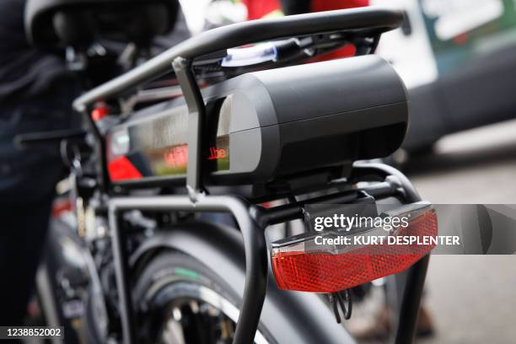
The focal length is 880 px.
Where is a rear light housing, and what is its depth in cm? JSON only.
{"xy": [354, 256], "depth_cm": 55.1}
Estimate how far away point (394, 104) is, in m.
0.58
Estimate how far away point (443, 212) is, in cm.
57.4
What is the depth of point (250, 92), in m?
0.55
